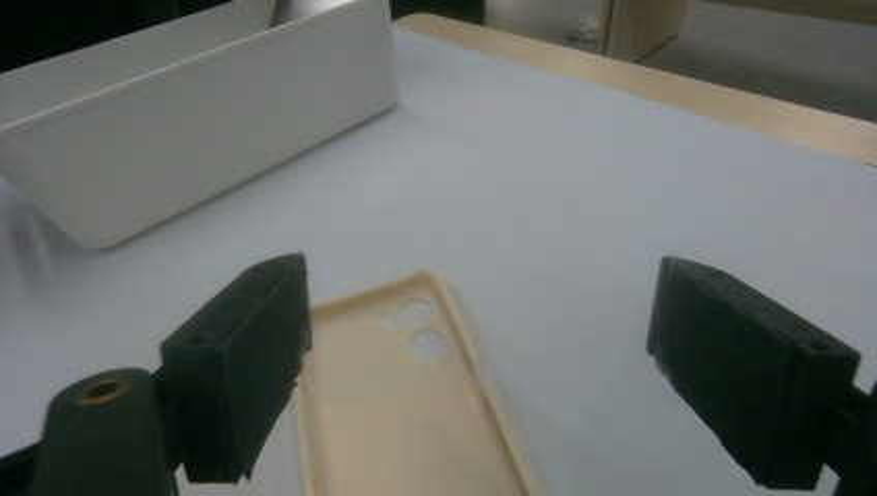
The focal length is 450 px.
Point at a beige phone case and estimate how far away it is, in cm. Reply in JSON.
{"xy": [406, 435], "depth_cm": 18.5}
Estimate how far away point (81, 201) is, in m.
0.27
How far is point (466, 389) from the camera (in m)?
0.20
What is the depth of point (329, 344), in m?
0.22
